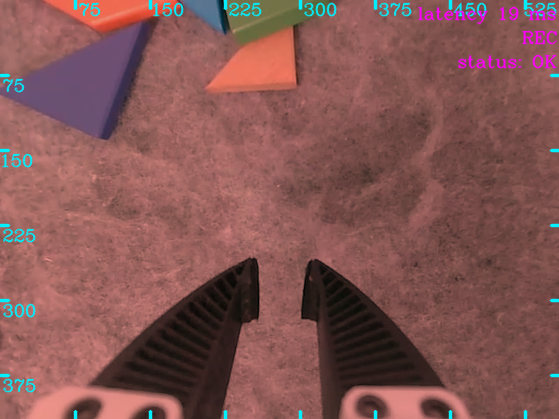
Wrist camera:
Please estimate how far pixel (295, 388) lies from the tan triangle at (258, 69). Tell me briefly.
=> roughly 0.132 m
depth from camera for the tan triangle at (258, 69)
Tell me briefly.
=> 0.150 m from the camera.
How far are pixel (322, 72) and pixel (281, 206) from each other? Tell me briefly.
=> roughly 0.056 m
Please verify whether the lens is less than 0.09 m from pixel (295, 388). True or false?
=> false
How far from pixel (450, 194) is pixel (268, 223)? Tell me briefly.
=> 0.074 m
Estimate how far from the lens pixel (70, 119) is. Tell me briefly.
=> Estimated at 0.157 m.
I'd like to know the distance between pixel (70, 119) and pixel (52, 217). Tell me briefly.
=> About 0.044 m apart.
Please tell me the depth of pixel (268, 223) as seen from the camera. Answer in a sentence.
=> It's about 0.165 m away.
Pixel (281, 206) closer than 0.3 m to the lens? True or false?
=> true
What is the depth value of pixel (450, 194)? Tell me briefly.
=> 0.157 m, roughly.
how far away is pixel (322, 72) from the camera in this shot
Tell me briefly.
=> Roughly 0.158 m from the viewpoint.
